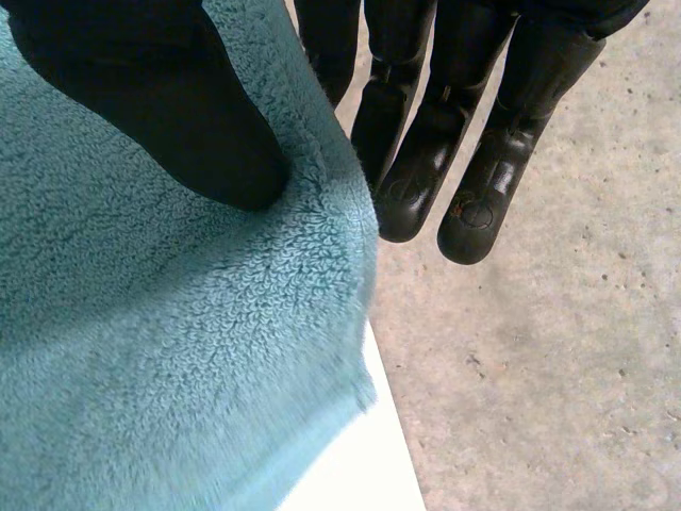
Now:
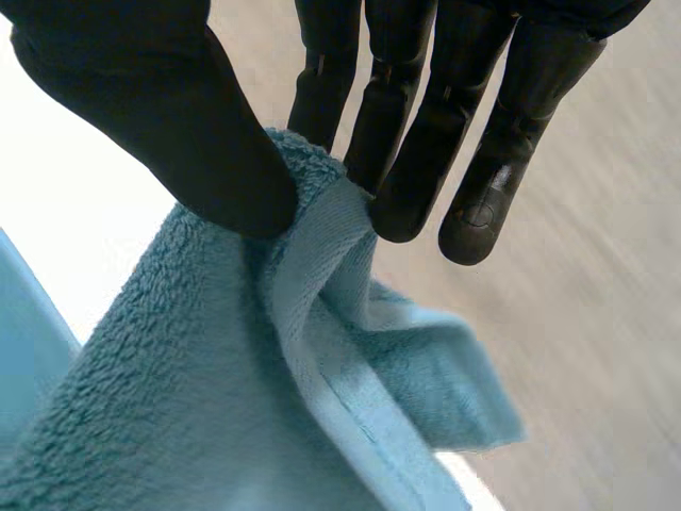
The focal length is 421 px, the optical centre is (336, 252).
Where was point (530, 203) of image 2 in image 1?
[616, 274]
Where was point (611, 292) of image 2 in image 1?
[661, 404]
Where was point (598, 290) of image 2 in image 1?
[647, 396]
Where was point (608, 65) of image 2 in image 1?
out of view
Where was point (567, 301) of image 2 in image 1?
[607, 393]
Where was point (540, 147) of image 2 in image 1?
[656, 219]
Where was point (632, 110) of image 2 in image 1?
out of view
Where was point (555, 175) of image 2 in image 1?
[660, 255]
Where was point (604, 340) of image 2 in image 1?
[629, 450]
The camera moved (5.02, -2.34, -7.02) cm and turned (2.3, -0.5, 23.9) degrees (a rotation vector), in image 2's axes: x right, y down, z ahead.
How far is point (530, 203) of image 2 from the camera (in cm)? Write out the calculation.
Same point in image 1: (616, 274)
Lens distortion: small
With the camera's turn undone = (616, 274) rotated by (-2.3, 0.5, -23.9) degrees = (609, 174)
Shift in x = 609 - 530 = 79 px
Pixels from centre = 609 - 336 = 273 px
Depth = (focal length * move right - pixels from centre * move ahead) / shift = (421 * 5.02 - 273 * (-7.02)) / 79 = (2113.42 - (-1916.46)) / 79 = 4029.88 / 79 = 51.0 cm
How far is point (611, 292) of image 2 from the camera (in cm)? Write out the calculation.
Same point in image 1: (661, 404)
Lens distortion: small
With the camera's turn undone = (661, 404) rotated by (-2.3, 0.5, -23.9) degrees = (708, 275)
Shift in x = 708 - 611 = 97 px
Pixels from centre = 708 - 336 = 372 px
Depth = (focal length * move right - pixels from centre * move ahead) / shift = (421 * 5.02 - 372 * (-7.02)) / 97 = (2113.42 - (-2611.44)) / 97 = 4724.86 / 97 = 48.7 cm
